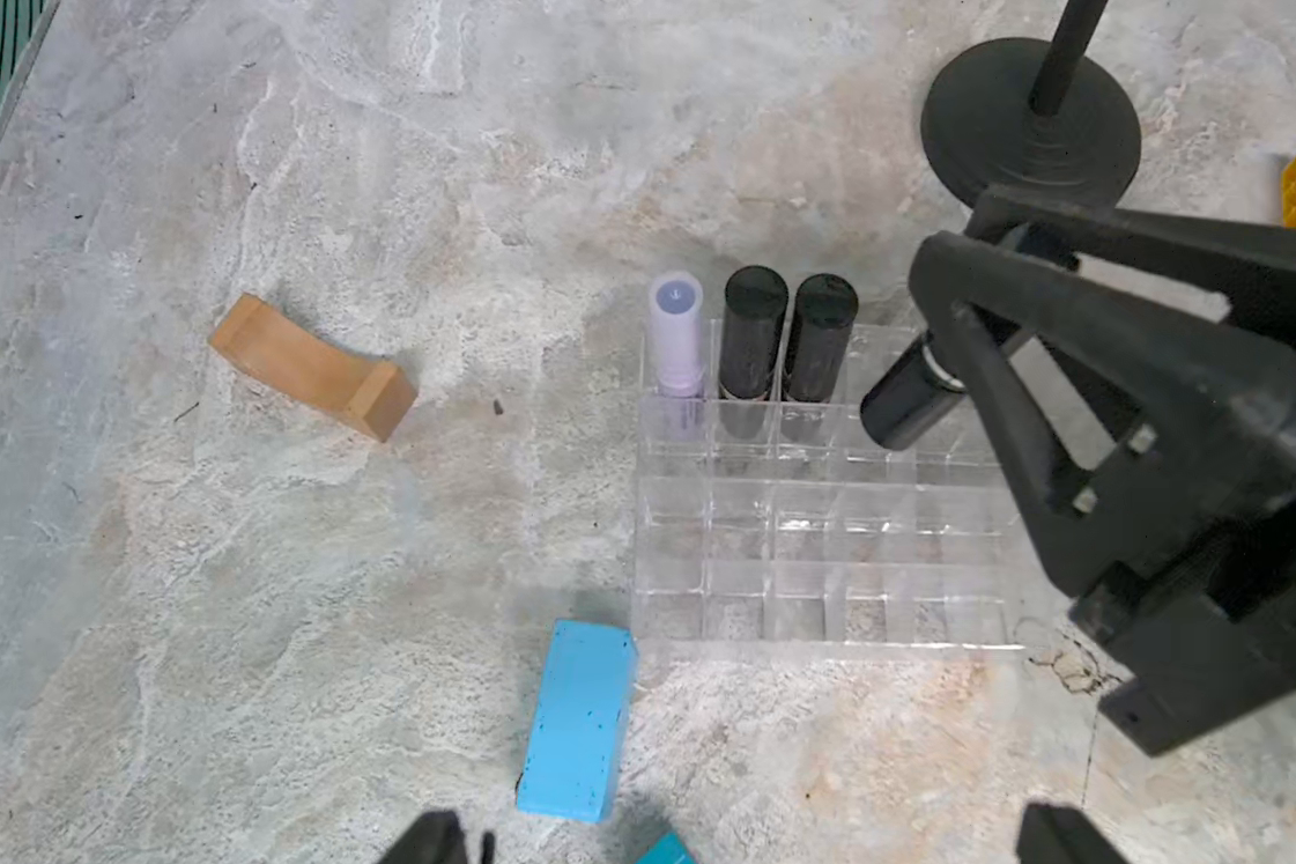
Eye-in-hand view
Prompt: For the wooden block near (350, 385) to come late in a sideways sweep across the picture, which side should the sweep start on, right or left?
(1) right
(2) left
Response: 1

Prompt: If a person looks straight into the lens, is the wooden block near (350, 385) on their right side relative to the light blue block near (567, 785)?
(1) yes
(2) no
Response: 1

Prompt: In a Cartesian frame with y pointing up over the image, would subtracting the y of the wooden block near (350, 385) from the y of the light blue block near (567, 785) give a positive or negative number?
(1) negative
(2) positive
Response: 1

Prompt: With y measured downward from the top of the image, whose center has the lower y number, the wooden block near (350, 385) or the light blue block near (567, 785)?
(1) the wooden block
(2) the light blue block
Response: 1

